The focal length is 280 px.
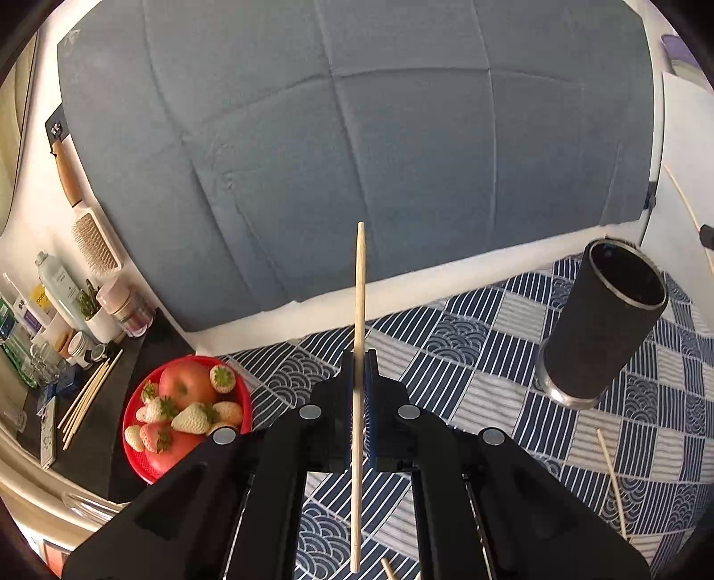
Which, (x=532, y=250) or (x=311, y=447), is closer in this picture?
(x=311, y=447)

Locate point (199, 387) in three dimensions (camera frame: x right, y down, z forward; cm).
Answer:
(-17.0, 10.5, 25.0)

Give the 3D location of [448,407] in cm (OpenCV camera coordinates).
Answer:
(10.3, 13.0, 27.4)

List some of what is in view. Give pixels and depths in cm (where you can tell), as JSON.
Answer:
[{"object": "blue patterned tablecloth", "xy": [468, 370], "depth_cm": 30.1}, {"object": "dark side shelf", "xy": [105, 412]}, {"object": "wooden chopstick", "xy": [358, 294]}, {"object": "loose chopstick", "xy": [614, 486]}, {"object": "holder", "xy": [598, 339]}]

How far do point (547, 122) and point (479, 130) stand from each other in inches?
5.41

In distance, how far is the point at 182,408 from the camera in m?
0.223

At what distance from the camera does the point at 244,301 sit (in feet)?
1.399

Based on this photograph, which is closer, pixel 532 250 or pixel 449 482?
pixel 449 482

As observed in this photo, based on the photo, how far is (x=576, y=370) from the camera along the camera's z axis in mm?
208

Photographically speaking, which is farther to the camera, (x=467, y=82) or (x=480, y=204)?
(x=480, y=204)

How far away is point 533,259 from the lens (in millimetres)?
422

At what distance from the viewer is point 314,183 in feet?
1.052

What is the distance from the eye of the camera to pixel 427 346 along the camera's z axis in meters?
0.342

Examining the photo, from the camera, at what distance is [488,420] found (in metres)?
0.249

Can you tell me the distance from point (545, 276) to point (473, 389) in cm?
24.9

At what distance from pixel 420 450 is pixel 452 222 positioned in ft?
1.242

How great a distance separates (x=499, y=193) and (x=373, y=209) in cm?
20.2

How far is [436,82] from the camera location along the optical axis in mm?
251
